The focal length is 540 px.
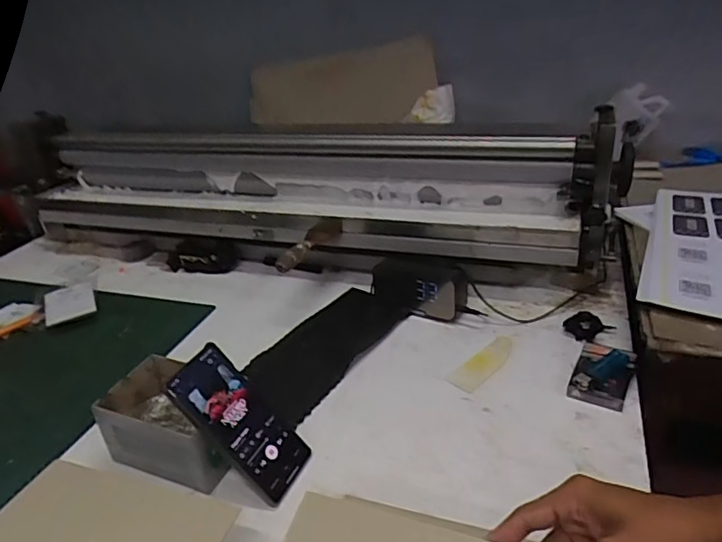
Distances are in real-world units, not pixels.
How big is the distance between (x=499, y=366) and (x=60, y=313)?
2.304 ft

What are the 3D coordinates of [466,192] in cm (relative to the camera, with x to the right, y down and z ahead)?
(17.0, -12.6, 86.6)

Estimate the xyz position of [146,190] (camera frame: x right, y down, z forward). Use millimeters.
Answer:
(-481, -180, 1201)

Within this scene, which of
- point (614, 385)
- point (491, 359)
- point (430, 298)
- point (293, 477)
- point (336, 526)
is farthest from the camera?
point (430, 298)

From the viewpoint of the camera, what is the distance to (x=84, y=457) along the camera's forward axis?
0.609m

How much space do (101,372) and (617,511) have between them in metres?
0.668

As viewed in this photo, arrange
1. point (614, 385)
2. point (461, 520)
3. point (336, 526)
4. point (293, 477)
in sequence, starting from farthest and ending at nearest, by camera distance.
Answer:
point (614, 385) → point (293, 477) → point (461, 520) → point (336, 526)

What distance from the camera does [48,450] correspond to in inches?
24.62

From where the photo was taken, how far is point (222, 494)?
1.767ft

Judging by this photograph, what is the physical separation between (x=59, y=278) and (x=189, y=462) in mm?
728

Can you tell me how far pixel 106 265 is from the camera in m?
1.120

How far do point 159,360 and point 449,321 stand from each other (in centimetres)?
40.2

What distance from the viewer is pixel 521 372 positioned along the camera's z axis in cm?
67.1

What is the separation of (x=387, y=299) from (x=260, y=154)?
1.250 ft

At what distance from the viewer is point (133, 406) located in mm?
609

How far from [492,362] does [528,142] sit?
31.8 cm

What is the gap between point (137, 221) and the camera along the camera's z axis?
109.7cm

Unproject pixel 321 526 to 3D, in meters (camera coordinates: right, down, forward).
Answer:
(-0.030, 0.193, 0.405)

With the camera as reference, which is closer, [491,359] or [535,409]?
[535,409]

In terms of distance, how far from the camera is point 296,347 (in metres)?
0.756

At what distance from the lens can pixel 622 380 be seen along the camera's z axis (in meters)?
0.634

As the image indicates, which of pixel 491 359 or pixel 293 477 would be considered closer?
pixel 293 477
